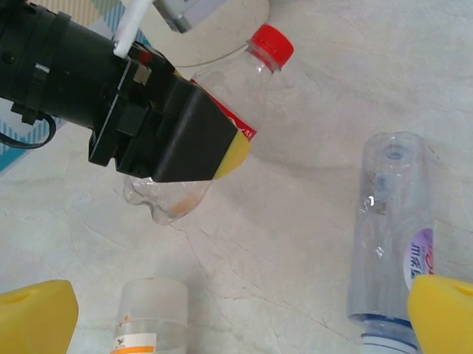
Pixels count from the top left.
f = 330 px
If the arm jogs its gripper a bit to the left in the camera image, does that move it toward or away from the orange label seen at (x=132, y=351)?
(1) away from
(2) toward
Answer: (2)
Suppose a robot must pull the orange label seen at (x=132, y=351), not push it, so it lines up with the image centre. Which side of the orange label seen at (x=132, y=351) should the gripper hold, left or right?
(1) left
(2) right
Answer: (2)
